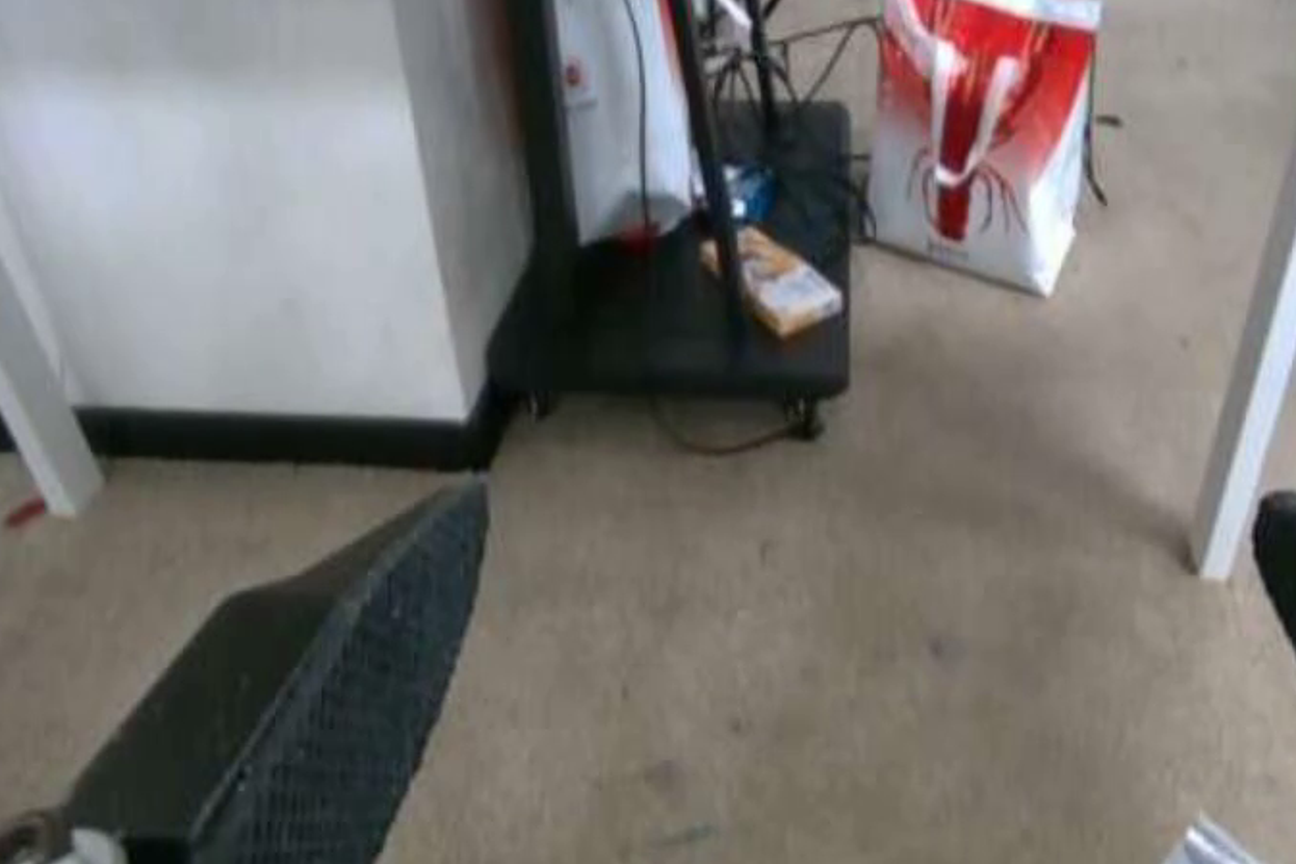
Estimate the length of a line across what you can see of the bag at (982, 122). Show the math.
Physical span ≈ 28.3 cm
Edges: (877, 111), (1082, 134)
Apparent span = √((1082 − 877)² + (134 − 111)²) = 206 px
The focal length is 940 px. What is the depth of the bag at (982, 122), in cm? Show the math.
Depth = focal length × physical span ÷ apparent span = 940 × 28.3 ÷ 206 = 129.1 cm
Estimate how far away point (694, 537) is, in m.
0.99
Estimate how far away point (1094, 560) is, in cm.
98.3
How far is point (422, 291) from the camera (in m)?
0.97
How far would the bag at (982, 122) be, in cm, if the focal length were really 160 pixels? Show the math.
Depth = focal length × physical span ÷ apparent span = 160 × 28.3 ÷ 206 = 22.0 cm
